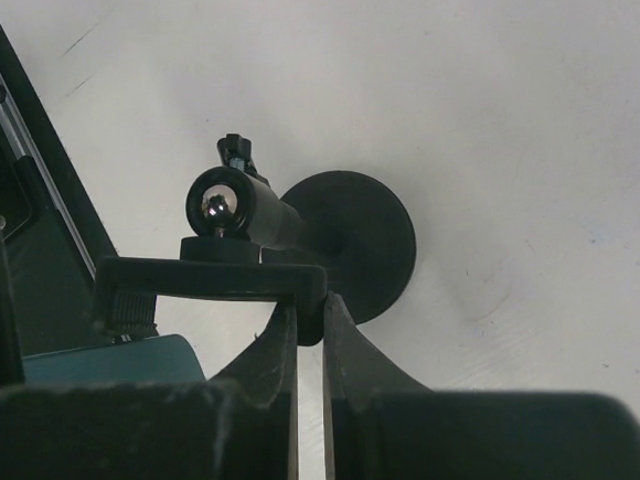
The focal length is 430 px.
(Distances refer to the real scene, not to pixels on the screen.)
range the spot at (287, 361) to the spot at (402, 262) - 21.4 cm
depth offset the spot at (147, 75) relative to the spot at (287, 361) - 29.4 cm
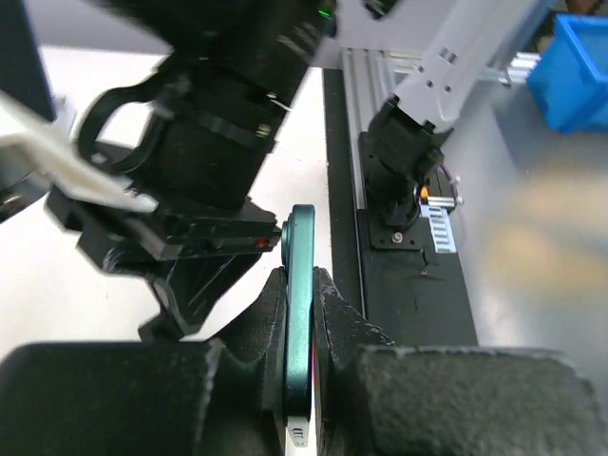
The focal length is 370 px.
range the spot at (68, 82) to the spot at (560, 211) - 76.6 cm
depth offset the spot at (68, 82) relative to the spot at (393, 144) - 14.9 cm
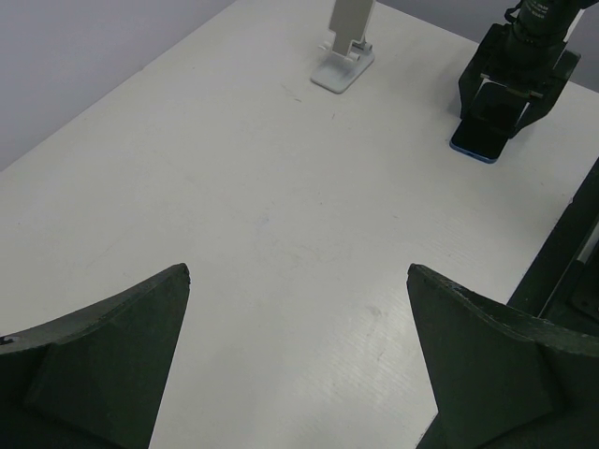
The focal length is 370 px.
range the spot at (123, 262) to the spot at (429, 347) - 46.1 cm
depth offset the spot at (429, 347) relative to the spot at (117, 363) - 3.2 cm
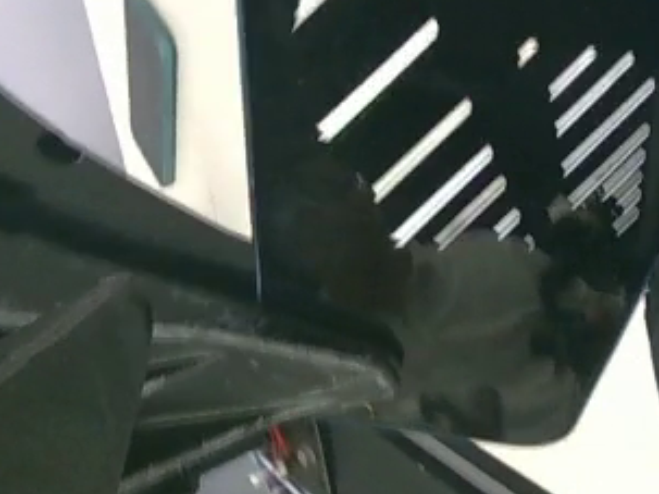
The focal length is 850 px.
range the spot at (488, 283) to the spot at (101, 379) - 6.8 cm
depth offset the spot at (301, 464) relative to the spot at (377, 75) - 46.6 cm
